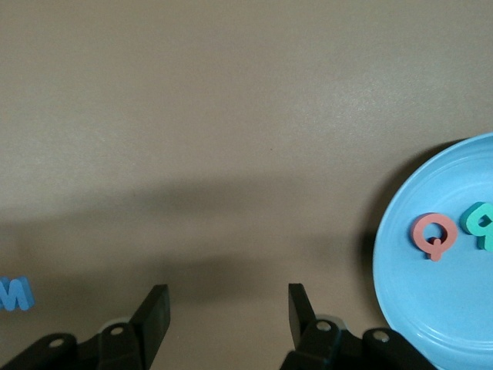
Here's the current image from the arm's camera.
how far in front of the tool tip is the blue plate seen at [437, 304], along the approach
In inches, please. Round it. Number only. 3
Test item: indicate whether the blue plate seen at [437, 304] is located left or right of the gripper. right
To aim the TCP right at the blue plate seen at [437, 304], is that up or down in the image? down
